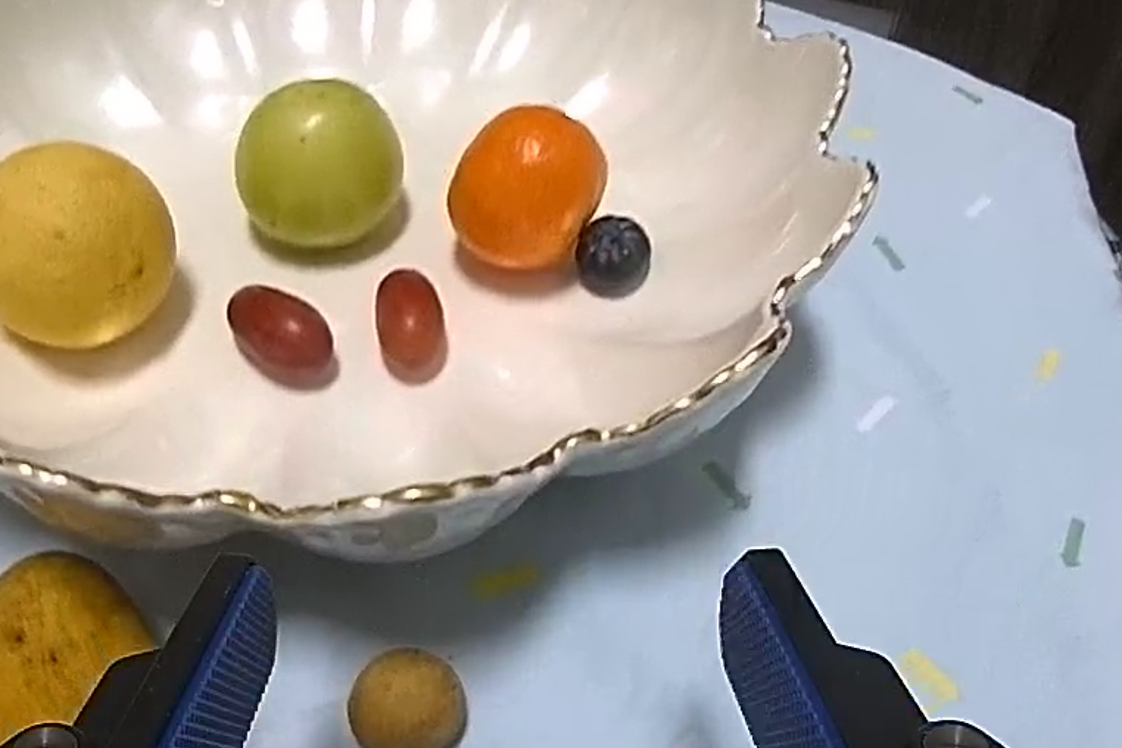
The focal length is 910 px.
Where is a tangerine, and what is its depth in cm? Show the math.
Pixel: (527, 183)
Endpoints: (484, 262), (566, 114)
Apparent size = √((566 - 484)² + (262 - 114)²) = 169 px
Real size ≈ 4.4 cm
Depth = focal length · real size / apparent size = 910 · 4.4 / 169 = 23.7 cm
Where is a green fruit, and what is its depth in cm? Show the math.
Pixel: (315, 149)
Endpoints: (319, 80), (319, 248)
Apparent size = 248 - 80 = 168 px
Real size ≈ 4.6 cm
Depth = focal length · real size / apparent size = 910 · 4.6 / 168 = 24.9 cm
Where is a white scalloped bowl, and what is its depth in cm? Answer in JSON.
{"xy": [463, 9], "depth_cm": 31.7}
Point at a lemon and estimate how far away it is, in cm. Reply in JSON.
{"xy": [69, 249], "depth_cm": 19.5}
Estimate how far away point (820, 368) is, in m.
0.24
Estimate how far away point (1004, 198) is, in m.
0.29
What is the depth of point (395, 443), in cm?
21.2
